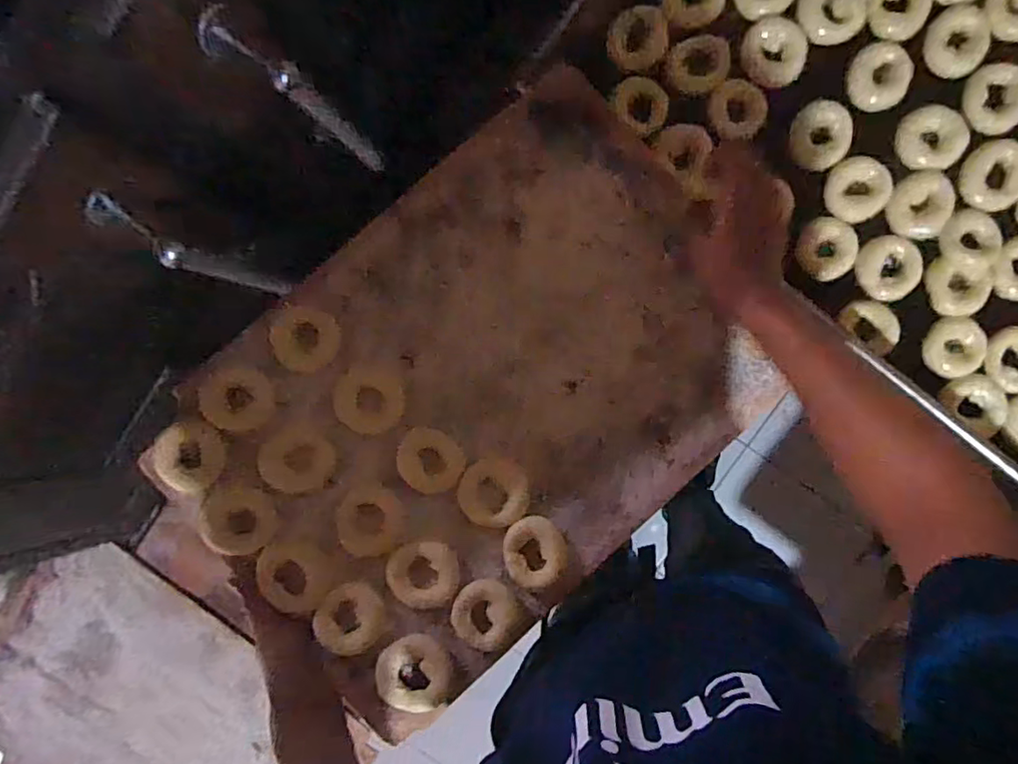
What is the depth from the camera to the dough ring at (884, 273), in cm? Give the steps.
Opposite edges: (854, 269), (923, 269)
Actual size across the view ≈ 8.5 cm
Size in pixels = 923 − 854 = 69 px
Focal length ≈ 600 px
Distance = focal length × actual size ÷ size in pixels = 600 × 8.5 ÷ 69 = 73.9 cm
